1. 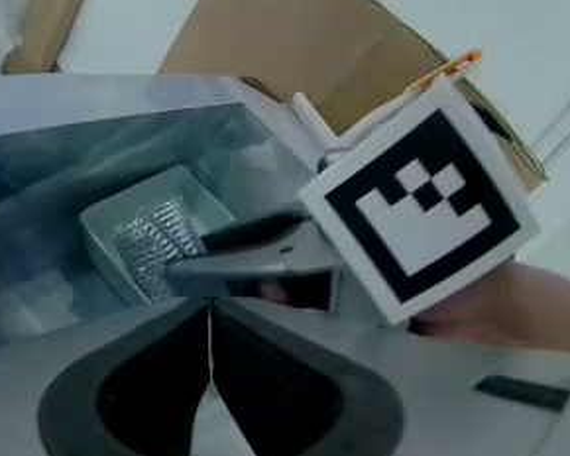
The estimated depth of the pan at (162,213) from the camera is 199 mm.
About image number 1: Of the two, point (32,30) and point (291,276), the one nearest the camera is point (291,276).
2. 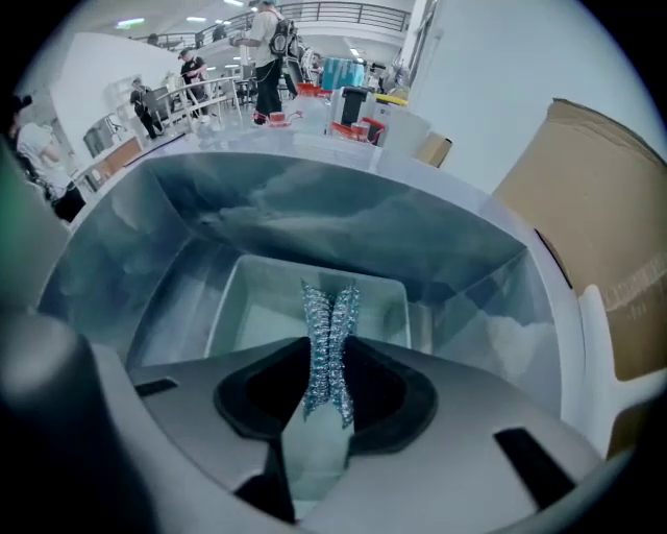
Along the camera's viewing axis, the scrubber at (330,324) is 103 mm out.
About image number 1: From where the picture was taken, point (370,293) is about 118 mm away.
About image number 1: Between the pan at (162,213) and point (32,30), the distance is 872 mm.
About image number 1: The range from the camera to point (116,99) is 172 mm.
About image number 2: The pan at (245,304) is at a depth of 138 mm.
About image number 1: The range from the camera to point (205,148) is 361 mm.
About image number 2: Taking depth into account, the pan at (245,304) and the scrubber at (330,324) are 90 mm apart.
